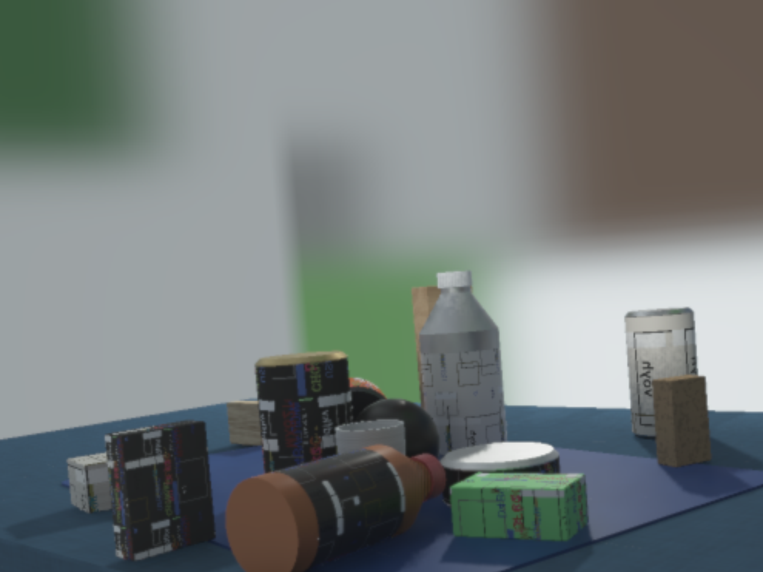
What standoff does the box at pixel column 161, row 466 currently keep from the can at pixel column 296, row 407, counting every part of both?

Approx. 10.0 cm.

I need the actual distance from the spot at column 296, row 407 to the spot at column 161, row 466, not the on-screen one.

Approx. 14.3 cm.

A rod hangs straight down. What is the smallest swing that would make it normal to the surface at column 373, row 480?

Approx. 58 deg.

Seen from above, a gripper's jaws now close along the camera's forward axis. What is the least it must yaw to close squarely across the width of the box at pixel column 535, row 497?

Approx. 30 deg.

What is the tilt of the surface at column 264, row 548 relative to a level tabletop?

Approx. 90 deg.

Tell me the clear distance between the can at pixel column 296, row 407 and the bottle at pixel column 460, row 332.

Approx. 6.9 cm.

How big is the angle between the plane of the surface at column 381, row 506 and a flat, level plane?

Approx. 90 deg.

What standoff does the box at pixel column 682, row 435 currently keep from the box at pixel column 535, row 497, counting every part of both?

Approx. 17.3 cm.

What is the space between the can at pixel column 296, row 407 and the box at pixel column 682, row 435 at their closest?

Approx. 24.3 cm.

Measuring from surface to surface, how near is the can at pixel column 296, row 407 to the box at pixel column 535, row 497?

Approx. 15.9 cm.

